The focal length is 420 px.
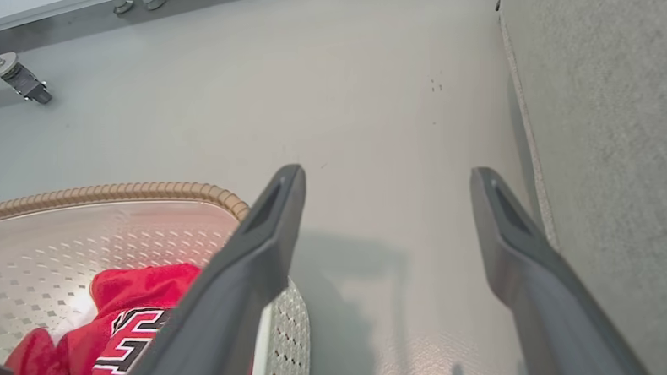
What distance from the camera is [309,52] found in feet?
1.785

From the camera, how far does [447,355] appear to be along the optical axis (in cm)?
32.4

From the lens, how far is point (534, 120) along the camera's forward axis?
0.229 meters

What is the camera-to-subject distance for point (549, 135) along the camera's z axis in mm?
198

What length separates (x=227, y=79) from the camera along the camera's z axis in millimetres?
566

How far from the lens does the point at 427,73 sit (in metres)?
0.466

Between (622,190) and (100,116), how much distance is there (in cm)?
64.9

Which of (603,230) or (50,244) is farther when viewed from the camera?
(50,244)

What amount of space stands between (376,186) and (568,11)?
0.901ft

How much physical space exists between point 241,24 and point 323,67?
0.621 ft

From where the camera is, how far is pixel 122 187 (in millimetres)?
297

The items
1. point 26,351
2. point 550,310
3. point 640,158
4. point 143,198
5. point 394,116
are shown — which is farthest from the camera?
point 394,116

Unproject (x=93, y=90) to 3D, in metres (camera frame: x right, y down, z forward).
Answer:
(-0.362, -0.147, 0.644)

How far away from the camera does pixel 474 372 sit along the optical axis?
1.027ft

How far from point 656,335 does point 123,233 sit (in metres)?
0.341

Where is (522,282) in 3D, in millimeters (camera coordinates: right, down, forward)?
(35, 18, 76)

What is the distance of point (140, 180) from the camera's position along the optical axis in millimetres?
519

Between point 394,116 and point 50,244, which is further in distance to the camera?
point 394,116

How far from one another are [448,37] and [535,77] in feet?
0.989

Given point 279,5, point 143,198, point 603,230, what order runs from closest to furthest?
point 603,230 → point 143,198 → point 279,5

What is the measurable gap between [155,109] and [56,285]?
26.4 centimetres

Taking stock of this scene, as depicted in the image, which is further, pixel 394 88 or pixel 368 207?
pixel 394 88

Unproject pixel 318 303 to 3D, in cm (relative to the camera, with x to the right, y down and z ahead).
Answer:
(-1.2, 10.1, 37.7)
